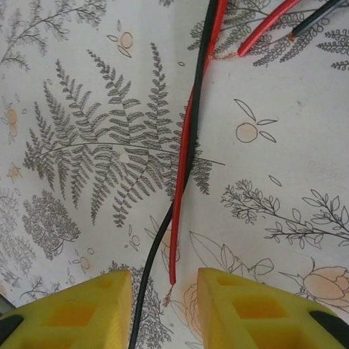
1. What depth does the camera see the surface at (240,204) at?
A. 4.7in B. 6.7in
A
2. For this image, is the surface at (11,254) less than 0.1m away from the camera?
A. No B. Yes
A
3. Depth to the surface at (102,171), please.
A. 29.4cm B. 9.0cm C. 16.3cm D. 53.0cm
C
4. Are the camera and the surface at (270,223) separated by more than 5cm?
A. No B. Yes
B
